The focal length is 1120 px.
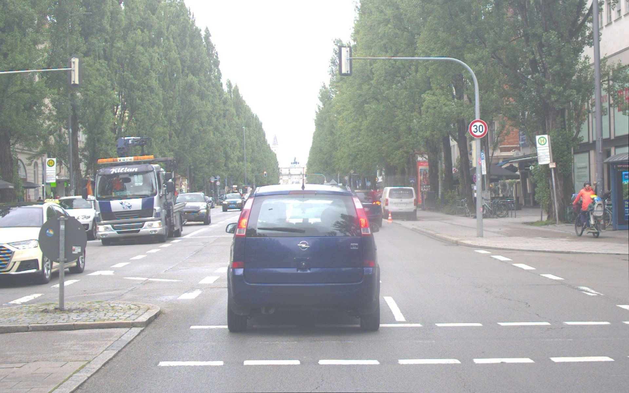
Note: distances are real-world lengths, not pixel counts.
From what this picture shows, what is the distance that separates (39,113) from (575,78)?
3222 cm

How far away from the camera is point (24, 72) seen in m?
54.4

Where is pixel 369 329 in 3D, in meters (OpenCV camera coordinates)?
(0.60, 1.42, 11.75)

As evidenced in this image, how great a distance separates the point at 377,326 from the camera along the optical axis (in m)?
11.8

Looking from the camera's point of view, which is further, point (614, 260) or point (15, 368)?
point (614, 260)

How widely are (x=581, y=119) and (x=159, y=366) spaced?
119 ft

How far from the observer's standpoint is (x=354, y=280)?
11526mm

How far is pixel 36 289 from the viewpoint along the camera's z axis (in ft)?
63.3

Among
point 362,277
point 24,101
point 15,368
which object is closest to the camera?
point 15,368

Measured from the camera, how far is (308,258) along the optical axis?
11.5 meters

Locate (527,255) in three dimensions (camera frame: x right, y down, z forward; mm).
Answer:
(5394, 1567, 28197)

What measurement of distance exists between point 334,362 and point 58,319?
14.6ft

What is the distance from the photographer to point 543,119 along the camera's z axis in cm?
4687

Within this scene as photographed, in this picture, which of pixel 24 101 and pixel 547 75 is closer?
pixel 547 75

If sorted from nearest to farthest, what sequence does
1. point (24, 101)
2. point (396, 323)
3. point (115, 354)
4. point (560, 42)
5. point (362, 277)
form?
point (115, 354) → point (362, 277) → point (396, 323) → point (560, 42) → point (24, 101)

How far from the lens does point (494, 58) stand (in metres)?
43.8

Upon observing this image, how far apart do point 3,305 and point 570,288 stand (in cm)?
890

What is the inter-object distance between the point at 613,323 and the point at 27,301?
28.2ft

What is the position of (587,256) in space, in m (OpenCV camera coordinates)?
(6.81, 1.57, 27.76)

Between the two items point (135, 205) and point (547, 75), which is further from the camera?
point (547, 75)

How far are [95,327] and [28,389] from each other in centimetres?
353

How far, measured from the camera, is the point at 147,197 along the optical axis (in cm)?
3645

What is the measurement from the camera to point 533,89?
45301mm
